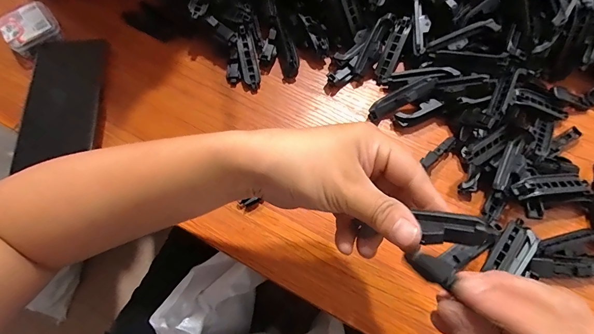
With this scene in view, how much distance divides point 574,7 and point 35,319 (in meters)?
1.13

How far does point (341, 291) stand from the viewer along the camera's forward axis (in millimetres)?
289

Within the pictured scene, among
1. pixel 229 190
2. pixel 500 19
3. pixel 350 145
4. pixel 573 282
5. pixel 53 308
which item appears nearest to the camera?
pixel 350 145

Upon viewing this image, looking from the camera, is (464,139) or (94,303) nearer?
(464,139)

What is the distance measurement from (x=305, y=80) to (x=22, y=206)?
0.904 ft

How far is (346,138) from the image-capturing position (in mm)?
195

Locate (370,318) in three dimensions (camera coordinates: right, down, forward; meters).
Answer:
(0.062, 0.129, 0.283)

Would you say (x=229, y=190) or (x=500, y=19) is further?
(x=500, y=19)

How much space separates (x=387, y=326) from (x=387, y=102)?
21.1 centimetres

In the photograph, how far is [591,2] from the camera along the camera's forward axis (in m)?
0.32

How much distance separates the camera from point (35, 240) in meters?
0.22

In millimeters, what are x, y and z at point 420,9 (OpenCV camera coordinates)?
(132, -169, 358)

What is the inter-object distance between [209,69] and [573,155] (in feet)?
1.28

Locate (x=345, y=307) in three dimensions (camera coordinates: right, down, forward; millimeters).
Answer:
(42, 120, 284)

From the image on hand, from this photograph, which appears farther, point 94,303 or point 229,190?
point 94,303

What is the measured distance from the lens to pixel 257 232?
310mm

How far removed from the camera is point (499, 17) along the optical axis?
0.34 metres

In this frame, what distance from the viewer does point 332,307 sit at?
0.28 m

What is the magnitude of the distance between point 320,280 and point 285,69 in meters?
0.22

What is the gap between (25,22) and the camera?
37.3 cm

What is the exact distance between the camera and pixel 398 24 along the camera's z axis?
361 mm

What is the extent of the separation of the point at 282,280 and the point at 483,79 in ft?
0.87

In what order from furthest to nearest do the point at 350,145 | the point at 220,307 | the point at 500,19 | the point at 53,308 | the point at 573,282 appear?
the point at 53,308
the point at 220,307
the point at 500,19
the point at 573,282
the point at 350,145
